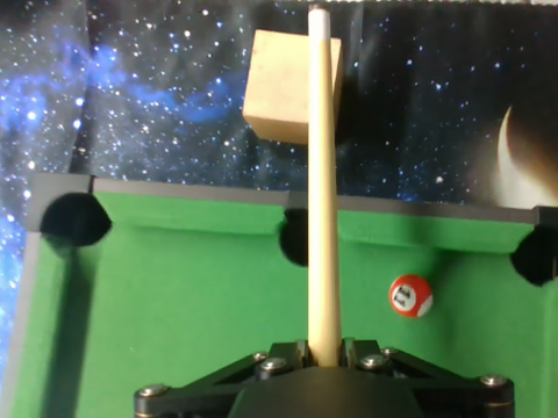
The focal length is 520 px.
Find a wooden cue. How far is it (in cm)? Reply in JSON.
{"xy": [323, 318], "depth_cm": 16.7}
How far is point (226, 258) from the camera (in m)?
0.33
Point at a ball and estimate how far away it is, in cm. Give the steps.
Location: (412, 295)
Edge pixels: (410, 274), (410, 317)
Apparent size = 317 - 274 = 43 px
Actual size: about 2.4 cm
Distance from the camera = focal length * actual size / apparent size = 520 * 2.4 / 43 = 29.0 cm
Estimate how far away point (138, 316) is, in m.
0.33
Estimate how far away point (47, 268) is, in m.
0.32
